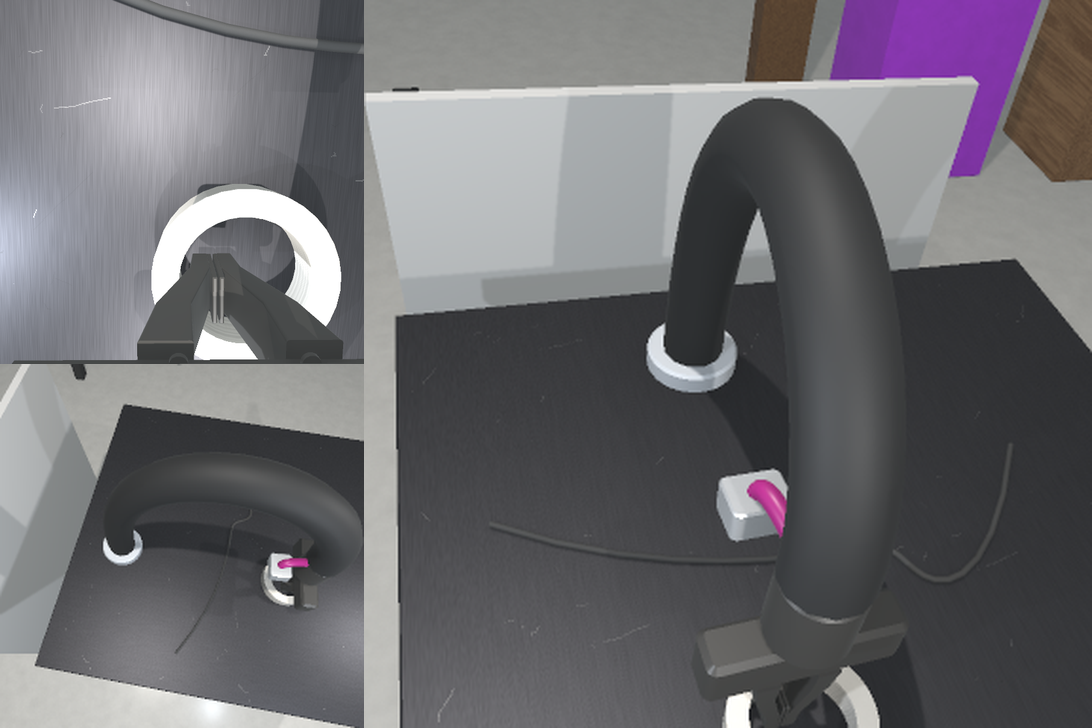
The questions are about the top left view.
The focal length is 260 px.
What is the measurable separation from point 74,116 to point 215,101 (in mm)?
90

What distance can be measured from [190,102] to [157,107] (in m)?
0.021

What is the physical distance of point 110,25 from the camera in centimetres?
15.9

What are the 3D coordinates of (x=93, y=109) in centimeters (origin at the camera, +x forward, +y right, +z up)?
(16.5, -5.6, 4.6)

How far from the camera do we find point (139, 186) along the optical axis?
0.555 feet

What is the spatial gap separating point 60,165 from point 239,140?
116 millimetres

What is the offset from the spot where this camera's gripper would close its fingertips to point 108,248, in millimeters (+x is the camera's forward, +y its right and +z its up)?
(30, -66, 5)

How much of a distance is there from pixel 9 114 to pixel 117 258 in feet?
0.380

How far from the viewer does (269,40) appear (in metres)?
0.153

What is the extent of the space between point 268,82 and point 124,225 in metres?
0.128

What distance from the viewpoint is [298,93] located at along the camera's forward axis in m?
0.160

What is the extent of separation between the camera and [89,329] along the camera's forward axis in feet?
0.593

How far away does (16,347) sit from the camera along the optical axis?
184mm

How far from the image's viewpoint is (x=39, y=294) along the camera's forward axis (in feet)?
0.587

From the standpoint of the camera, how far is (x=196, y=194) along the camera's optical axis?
16.9 centimetres

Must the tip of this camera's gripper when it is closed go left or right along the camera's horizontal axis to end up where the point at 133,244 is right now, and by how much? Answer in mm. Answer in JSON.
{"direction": "left", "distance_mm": 48}

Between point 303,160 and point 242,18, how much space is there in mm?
94

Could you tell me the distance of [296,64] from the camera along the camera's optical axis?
0.519ft

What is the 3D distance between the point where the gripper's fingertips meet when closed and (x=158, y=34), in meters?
0.144

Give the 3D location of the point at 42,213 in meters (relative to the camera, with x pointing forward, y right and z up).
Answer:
(0.173, -0.092, -0.021)

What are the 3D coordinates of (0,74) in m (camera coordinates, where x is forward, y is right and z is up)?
(0.164, -0.114, 0.068)
